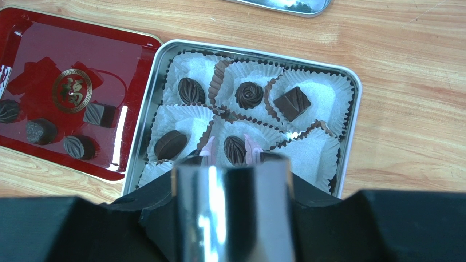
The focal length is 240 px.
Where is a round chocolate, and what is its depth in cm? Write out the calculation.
Position in the image: (249, 92)
Edge pixels: (242, 108), (255, 83)
Size in the image = √((255 − 242)² + (108 − 83)²) = 28 px
True size ≈ 2.7 cm
Distance from the camera = focal length × true size ÷ size in the image = 240 × 2.7 ÷ 28 = 23.1 cm
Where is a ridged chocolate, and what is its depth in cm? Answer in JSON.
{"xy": [10, 117], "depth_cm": 28.8}
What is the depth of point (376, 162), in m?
0.233
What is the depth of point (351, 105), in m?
0.199
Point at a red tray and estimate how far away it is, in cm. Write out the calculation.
Position in the image: (57, 48)
Edge pixels: (52, 161), (81, 21)
Size in the image = √((81 − 52)² + (161 − 21)²) = 143 px
True size ≈ 17.4 cm
Distance from the camera = focal length × true size ÷ size in the image = 240 × 17.4 ÷ 143 = 29.2 cm
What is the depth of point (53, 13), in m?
0.300
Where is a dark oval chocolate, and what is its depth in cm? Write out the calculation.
Position in the image: (190, 89)
Edge pixels: (178, 90), (203, 90)
Size in the image = 203 − 178 = 25 px
True size ≈ 2.6 cm
Distance from the camera = focal length × true size ÷ size in the image = 240 × 2.6 ÷ 25 = 25.0 cm
